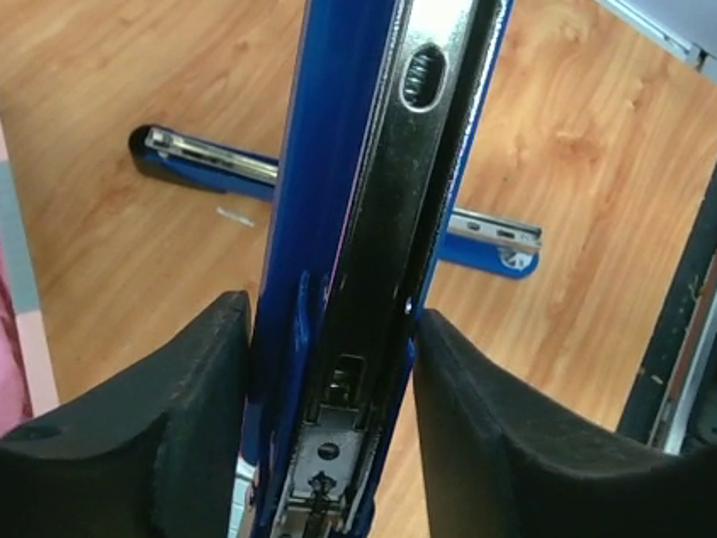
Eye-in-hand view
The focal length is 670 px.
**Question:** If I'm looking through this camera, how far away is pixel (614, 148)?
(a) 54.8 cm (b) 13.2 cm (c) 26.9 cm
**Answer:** (a)

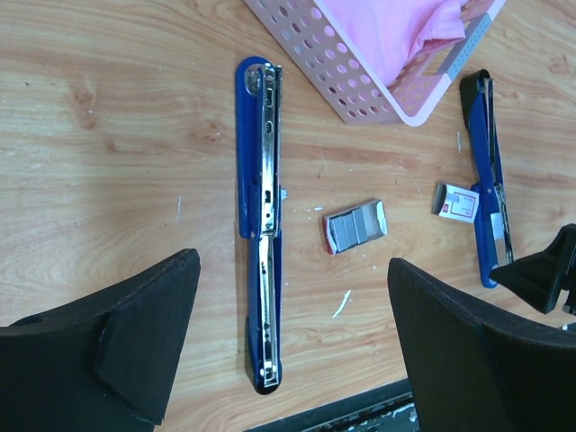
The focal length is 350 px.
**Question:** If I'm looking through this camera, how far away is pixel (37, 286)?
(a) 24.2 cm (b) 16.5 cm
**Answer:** (a)

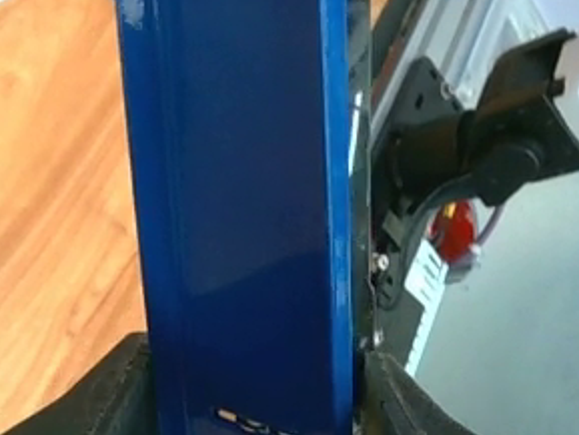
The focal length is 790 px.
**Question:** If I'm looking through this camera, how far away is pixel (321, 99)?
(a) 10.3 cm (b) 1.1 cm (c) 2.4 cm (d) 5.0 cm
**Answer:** (a)

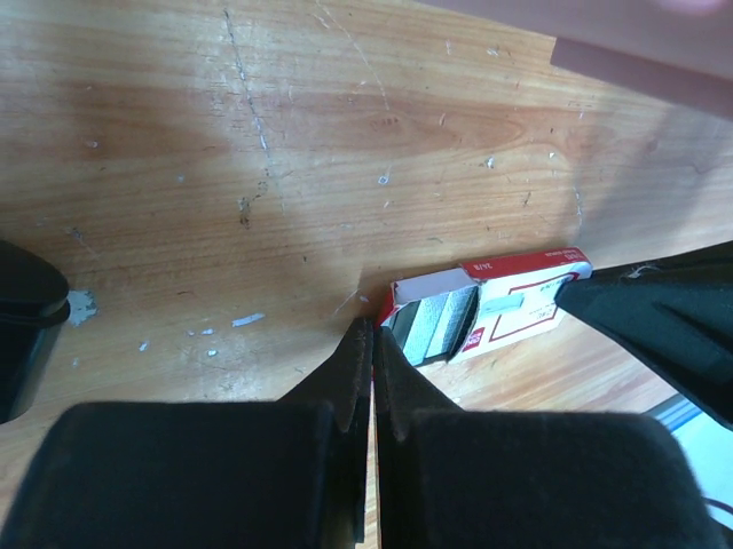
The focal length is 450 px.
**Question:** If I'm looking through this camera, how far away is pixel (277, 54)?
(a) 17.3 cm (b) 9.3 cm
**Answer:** (b)

